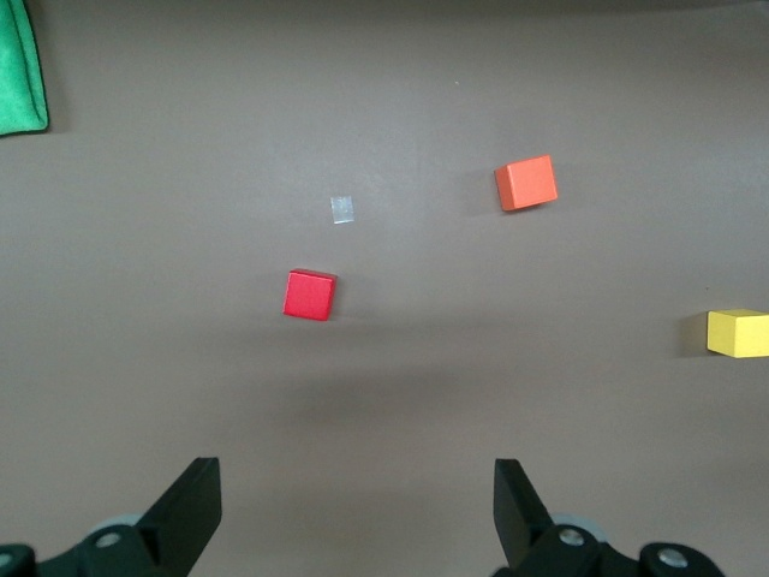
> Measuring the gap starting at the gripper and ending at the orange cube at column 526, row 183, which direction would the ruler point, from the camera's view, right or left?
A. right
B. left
A.
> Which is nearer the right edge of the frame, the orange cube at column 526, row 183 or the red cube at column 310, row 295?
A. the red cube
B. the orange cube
B.
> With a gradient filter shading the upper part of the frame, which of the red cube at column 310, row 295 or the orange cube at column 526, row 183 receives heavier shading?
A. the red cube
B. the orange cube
B.
